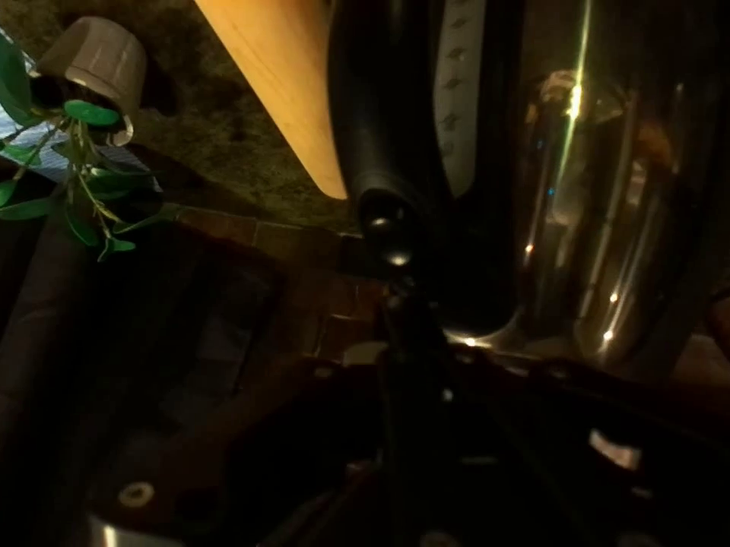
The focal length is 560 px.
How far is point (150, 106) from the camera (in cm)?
49.0
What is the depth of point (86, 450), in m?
0.539
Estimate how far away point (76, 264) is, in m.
0.524
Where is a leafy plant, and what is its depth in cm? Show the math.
Location: (97, 183)
Edge pixels: (15, 220), (93, 104)
Span in the image = √((93 − 15)² + (220 − 104)²) = 140 px
Physical span ≈ 10.2 cm
Depth = focal length × physical span ÷ span in the image = 560 × 10.2 ÷ 140 = 40.8 cm
